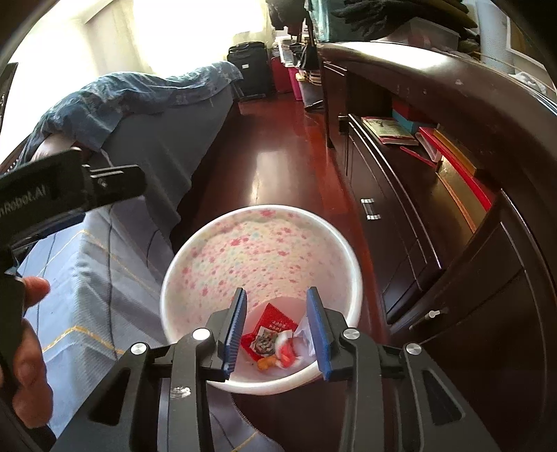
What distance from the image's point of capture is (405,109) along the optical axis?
44.1 centimetres

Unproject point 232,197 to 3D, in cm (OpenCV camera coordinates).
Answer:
(-20.3, -19.8, 99.0)

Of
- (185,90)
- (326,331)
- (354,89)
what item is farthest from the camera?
(185,90)

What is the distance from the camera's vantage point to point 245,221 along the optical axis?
0.286m

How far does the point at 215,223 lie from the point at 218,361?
22.4cm

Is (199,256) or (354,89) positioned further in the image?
(354,89)

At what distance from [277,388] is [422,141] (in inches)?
24.52

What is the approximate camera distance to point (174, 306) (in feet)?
0.708

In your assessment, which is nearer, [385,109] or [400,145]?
[400,145]

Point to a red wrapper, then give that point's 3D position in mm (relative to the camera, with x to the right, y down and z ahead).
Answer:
(275, 322), at (1, 166, 404)

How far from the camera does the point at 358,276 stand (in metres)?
0.192

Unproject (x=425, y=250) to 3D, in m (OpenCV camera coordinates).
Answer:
(0.240, 0.018, 0.277)

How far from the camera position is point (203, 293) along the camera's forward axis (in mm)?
287

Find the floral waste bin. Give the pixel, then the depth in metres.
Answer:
[258, 243], 0.322 metres

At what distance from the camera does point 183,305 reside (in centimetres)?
23.7

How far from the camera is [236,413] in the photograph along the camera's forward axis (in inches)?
12.13

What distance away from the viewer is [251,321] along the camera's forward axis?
40.9 centimetres

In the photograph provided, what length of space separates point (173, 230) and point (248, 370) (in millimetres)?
767

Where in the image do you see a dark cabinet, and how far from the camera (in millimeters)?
(453, 223), 282 millimeters

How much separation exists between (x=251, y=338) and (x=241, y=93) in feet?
6.651
